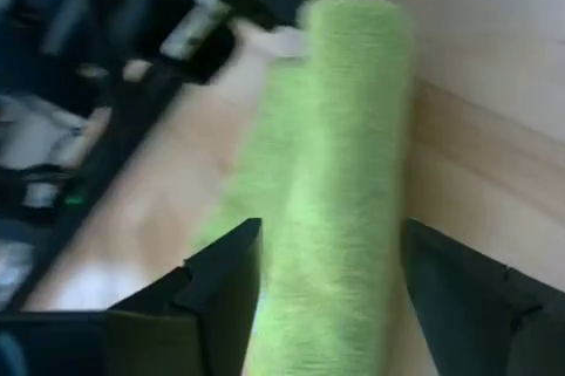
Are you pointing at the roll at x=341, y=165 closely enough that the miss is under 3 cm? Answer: Yes
